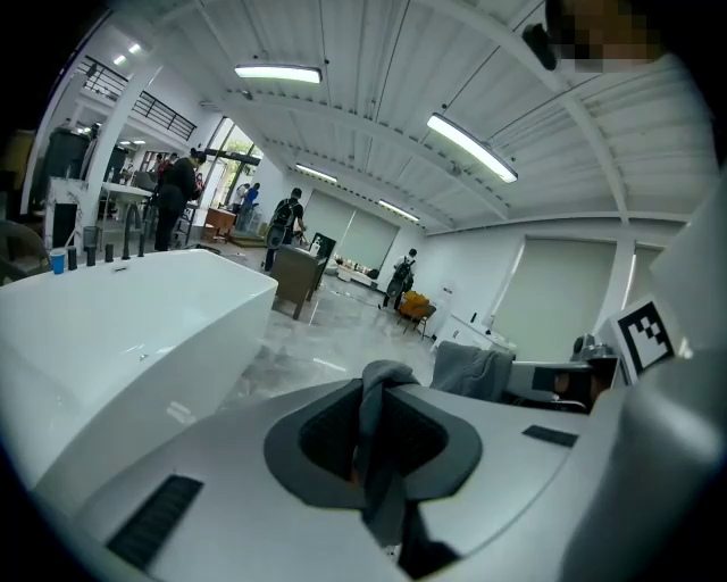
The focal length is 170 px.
From where the picture was taken, the point at column 247, row 168 is about 431cm away.
Of the point at column 407, row 165 and the point at column 516, row 256, nearest the camera position is the point at column 516, row 256.
Looking through the camera, the point at column 318, row 382 is about 120cm away.
Of the two, the point at column 309, row 326 and the point at column 256, row 370, the one nearest the camera is the point at column 256, row 370.
Seen from the camera, the point at column 364, row 225 lies at a depth of 470cm.
The actual distance between the point at column 364, row 225 and the point at column 309, row 326 is close to 365cm.
Between the point at column 247, row 168 and the point at column 516, row 256, the distance is 771cm.
